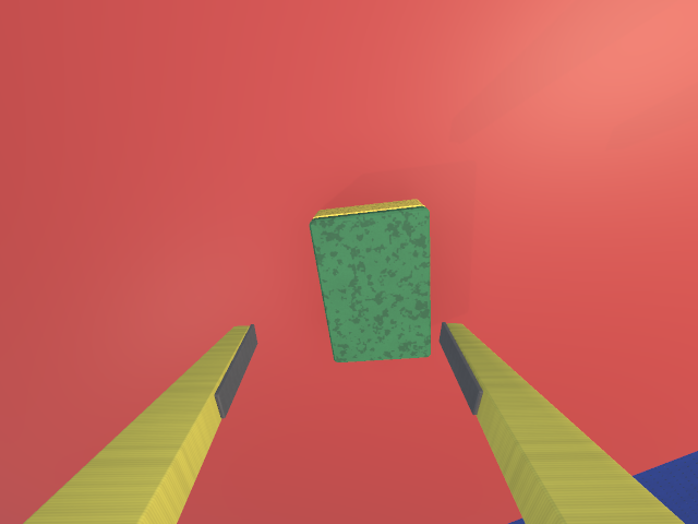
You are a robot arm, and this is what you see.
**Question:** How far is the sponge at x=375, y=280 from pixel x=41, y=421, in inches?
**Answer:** roughly 12.7 in

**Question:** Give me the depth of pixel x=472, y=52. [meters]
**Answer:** roughly 0.119 m

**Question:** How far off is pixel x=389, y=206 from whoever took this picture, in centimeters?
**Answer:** roughly 13.3 cm

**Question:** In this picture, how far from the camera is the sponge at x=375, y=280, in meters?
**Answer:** roughly 0.136 m

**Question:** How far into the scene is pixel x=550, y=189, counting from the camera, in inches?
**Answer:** roughly 5.5 in

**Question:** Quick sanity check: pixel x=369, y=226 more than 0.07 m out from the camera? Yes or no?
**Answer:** yes

